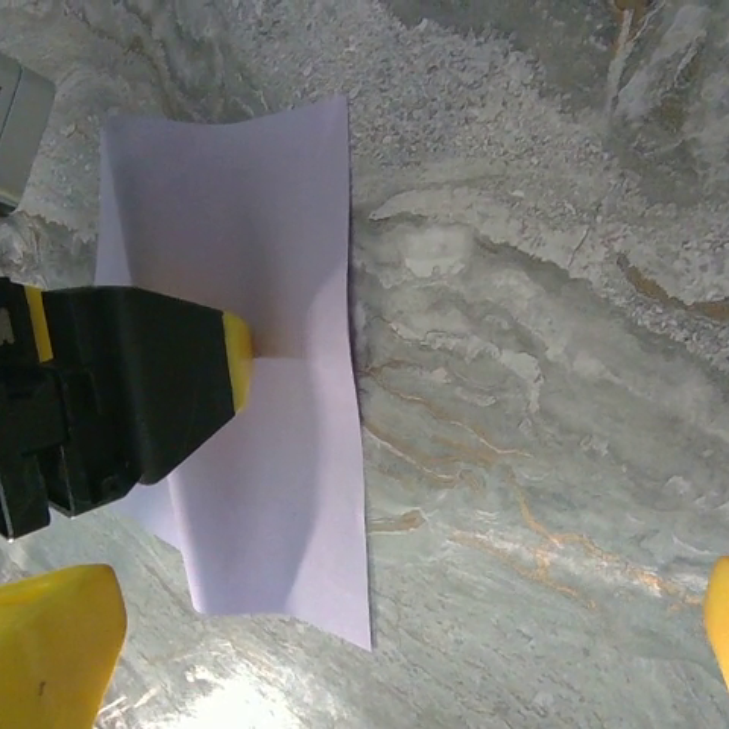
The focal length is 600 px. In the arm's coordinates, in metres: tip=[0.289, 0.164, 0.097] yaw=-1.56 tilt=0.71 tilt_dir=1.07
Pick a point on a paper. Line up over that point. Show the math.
Paper: at (227, 216)
Spot straight below the gripper: (598, 464)
Error right in the image ≈ -0.147 m
Error up in the image ≈ 0.079 m
Image right, in the arm's axes = (cos(yaw), sin(yaw)) = (cos(-1.56), sin(-1.56)) = (0.011, -1.000)
Image up, in the arm's axes = (-sin(yaw), cos(yaw)) = (1.000, 0.011)
Move = error right · image right + error up · image up = -0.147 · (0.011, -1.000) + 0.079 · (1.000, 0.011) = (0.077, 0.148) m
New position = tip + move = (0.289, 0.164) + (0.077, 0.148) = (0.366, 0.312) m
Length of the move = √(0.077² + 0.148²) = 0.167 m
Lined up already (within 0.02 m)? 0.167 ≥ 0.02, so no
